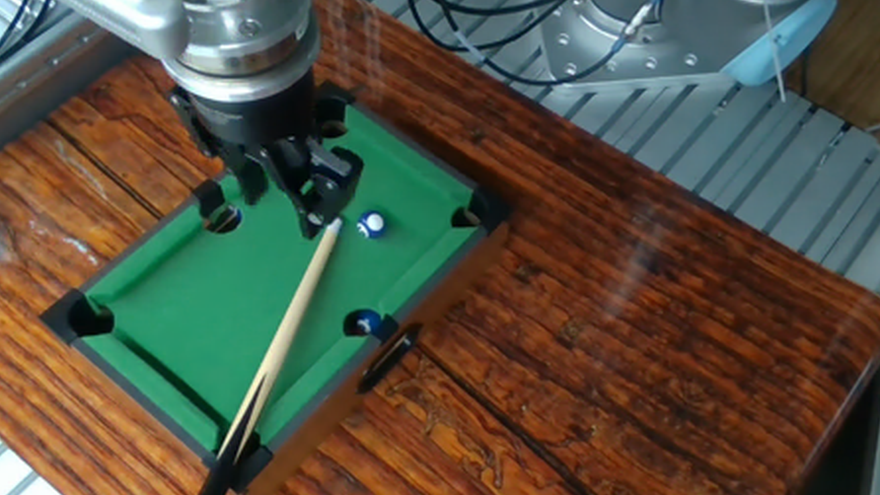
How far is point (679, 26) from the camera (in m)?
0.92
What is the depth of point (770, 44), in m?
0.85
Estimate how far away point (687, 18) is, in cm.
90.5
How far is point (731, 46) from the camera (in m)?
0.88
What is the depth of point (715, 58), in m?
0.91
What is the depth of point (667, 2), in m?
0.91
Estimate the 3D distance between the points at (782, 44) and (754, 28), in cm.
2.9
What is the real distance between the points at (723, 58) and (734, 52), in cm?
1.8
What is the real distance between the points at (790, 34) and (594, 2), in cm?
23.6
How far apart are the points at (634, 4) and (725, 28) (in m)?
0.13
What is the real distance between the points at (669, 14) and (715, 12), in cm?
6.5
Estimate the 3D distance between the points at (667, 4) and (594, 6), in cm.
11.2
